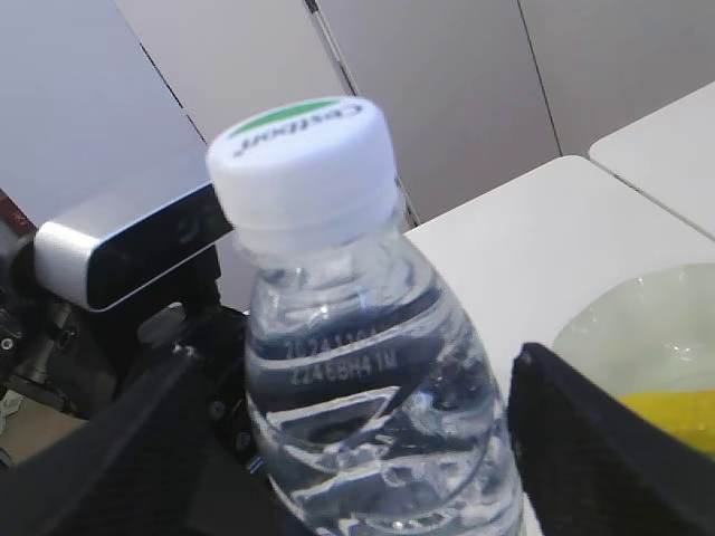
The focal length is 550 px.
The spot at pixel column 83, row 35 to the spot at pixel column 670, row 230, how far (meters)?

1.146m

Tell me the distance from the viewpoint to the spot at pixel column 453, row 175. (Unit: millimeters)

1422mm

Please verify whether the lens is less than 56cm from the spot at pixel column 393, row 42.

no

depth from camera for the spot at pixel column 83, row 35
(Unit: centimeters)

114.8cm

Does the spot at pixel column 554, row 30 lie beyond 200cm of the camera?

no

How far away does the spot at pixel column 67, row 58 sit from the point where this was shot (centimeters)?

116.3cm

